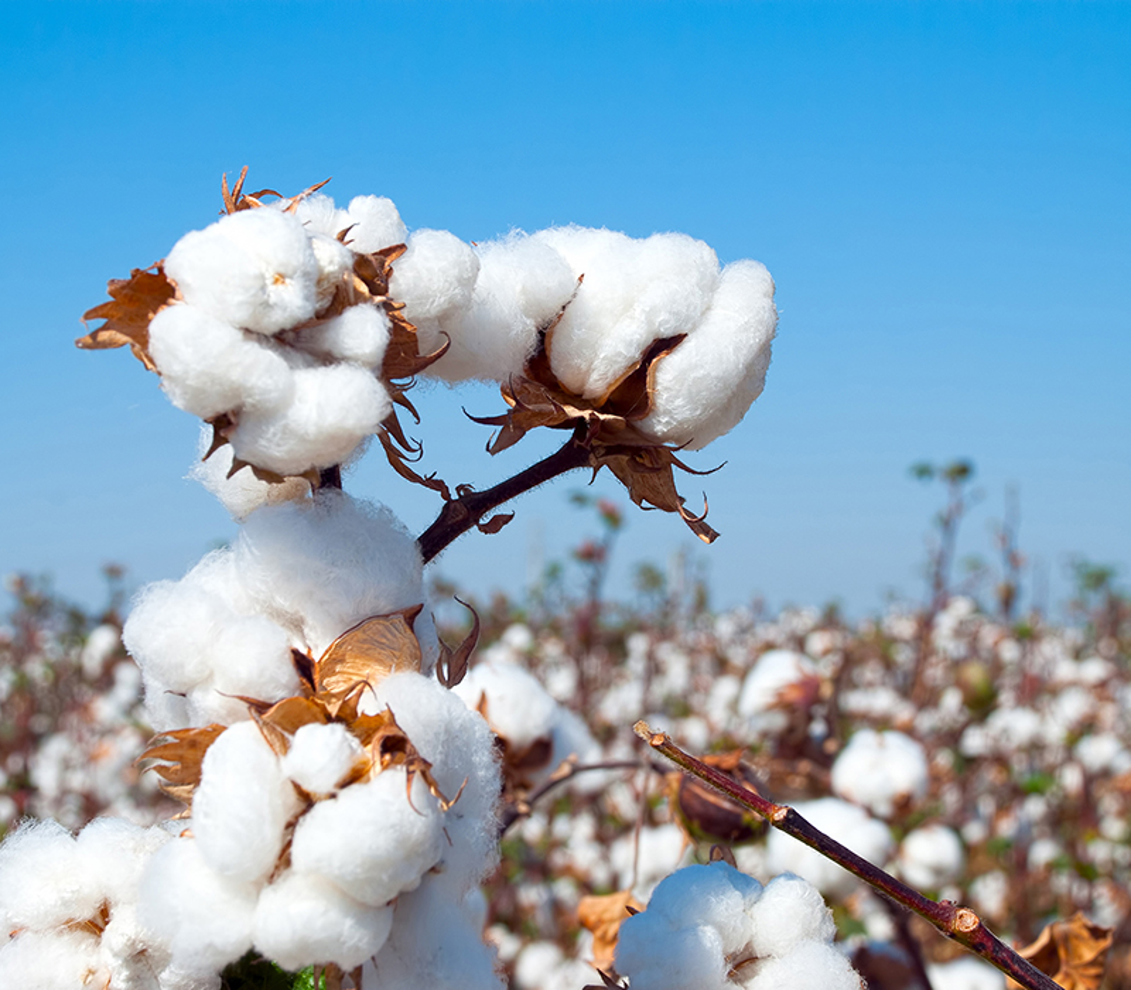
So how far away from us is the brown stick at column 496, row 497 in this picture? The brown stick at column 496, row 497 lies at roughly 14.4 in from the camera.
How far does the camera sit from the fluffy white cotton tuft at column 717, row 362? In this image, the depth of the fluffy white cotton tuft at column 717, row 362 is roughly 14.1 in.
